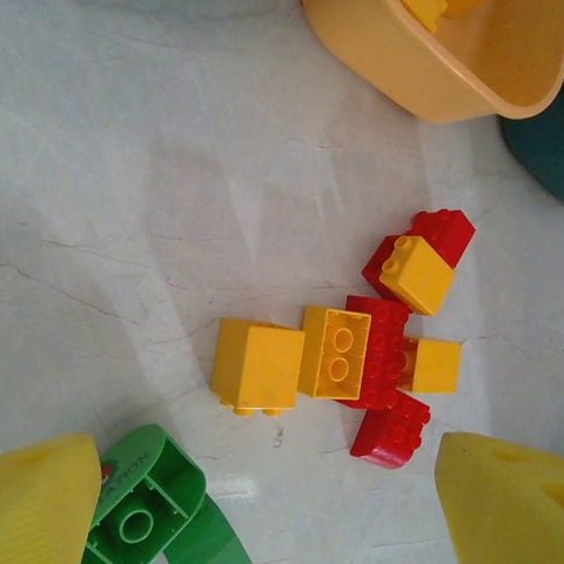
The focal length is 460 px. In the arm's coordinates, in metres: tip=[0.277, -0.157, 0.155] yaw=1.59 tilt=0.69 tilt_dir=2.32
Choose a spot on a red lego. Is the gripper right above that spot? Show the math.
Red lego: pixel (389, 437)
Going straight down, the gripper lands at: (108, 357)
Offset right in the image ≈ 0.156 m
Offset up in the image ≈ -0.060 m
Image right, in the arm's axes = (cos(yaw), sin(yaw)) = (cos(1.59), sin(1.59)) = (-0.019, 1.000)
Image up, in the arm's axes = (-sin(yaw), cos(yaw)) = (-1.000, -0.019)
Move = offset right × image right + offset up × image up = 0.156 × (-0.019, 1.000) + (-0.060) × (-1.000, -0.019) = (0.057, 0.157) m
Goal = tip + move = (0.277, -0.157) + (0.057, 0.157) = (0.334, 0.000) m
Distance to move = √(0.057² + 0.157²) = 0.167 m
Lined up (within 0.02 m)? 0.167 ≥ 0.02, so no
